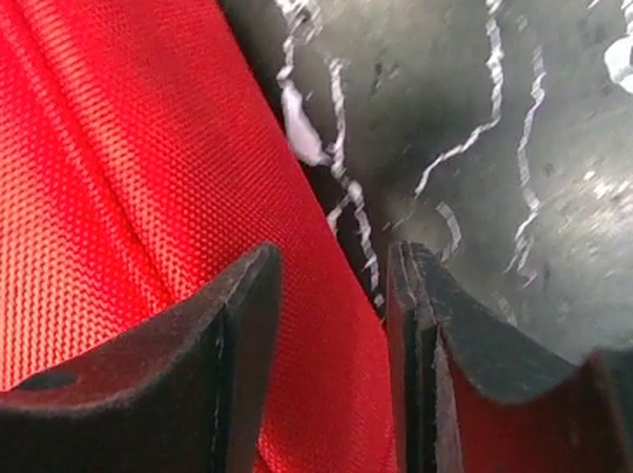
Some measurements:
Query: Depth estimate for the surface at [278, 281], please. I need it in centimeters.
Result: 15.0 cm
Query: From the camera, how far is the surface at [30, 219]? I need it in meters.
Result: 0.135 m
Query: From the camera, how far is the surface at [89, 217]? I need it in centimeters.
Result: 13.5 cm
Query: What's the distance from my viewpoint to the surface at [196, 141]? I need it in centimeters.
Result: 15.0 cm
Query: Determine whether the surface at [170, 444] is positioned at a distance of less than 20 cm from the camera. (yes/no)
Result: yes
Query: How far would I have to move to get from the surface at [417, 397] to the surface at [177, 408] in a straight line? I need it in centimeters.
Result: 3.4 cm
